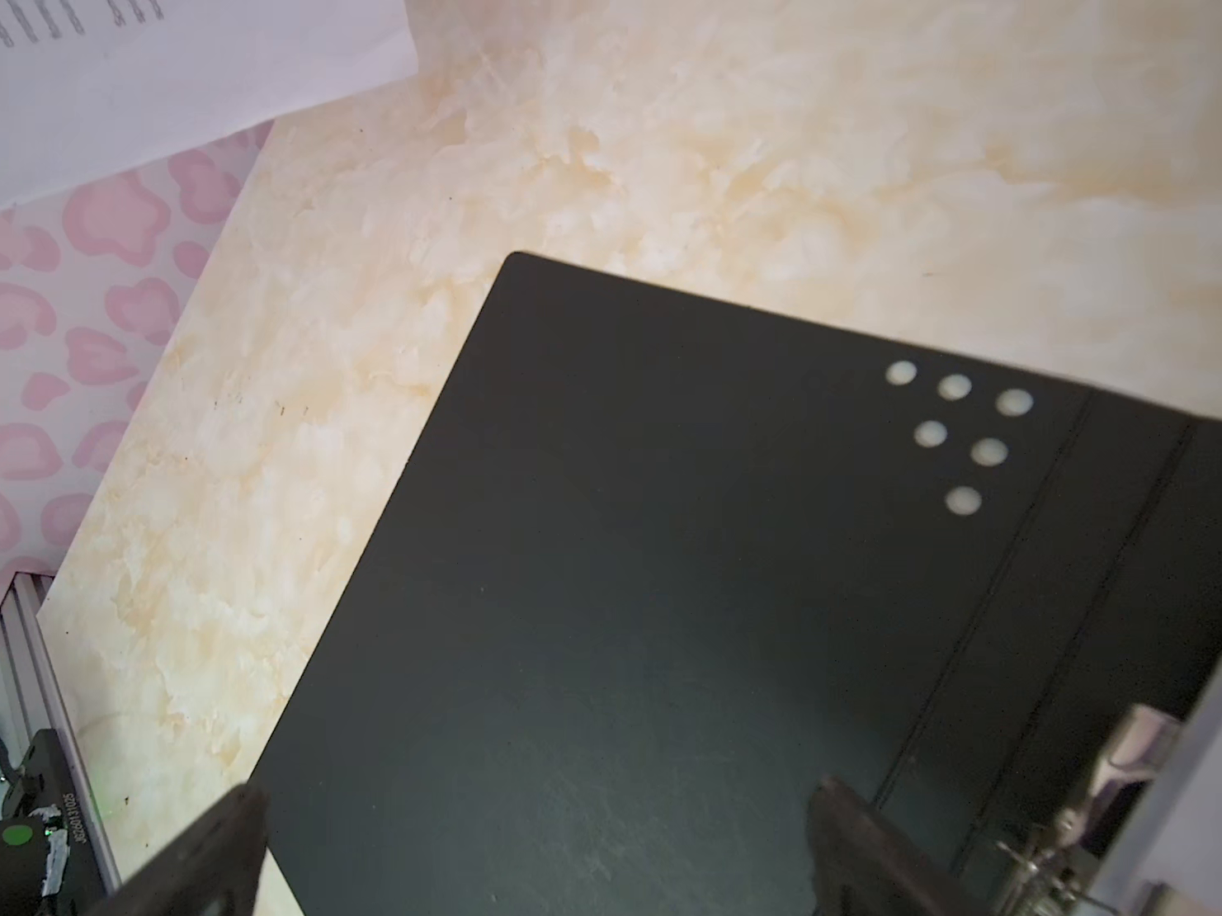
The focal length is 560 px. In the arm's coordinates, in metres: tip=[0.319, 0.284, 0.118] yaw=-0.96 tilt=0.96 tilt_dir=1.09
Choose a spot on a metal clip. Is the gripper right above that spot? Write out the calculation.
Metal clip: at (1082, 823)
Spot straight below the gripper: (707, 763)
Offset right in the picture ~ 0.088 m
Offset up in the picture ~ -0.009 m
Picture right, in the arm's axes = (cos(yaw), sin(yaw)) = (cos(-0.96), sin(-0.96)) = (0.574, -0.819)
Picture up, in the arm's axes = (-sin(yaw), cos(yaw)) = (0.819, 0.574)
Move = offset right * picture right + offset up * picture up = 0.088 * (0.574, -0.819) + (-0.009) * (0.819, 0.574) = (0.043, -0.077) m
Target = tip + move = (0.319, 0.284) + (0.043, -0.077) = (0.362, 0.207) m
Length of the move = sqrt(0.043**2 + (-0.077)**2) = 0.088 m
Lined up (within 0.02 m)? 0.088 >= 0.02, so no
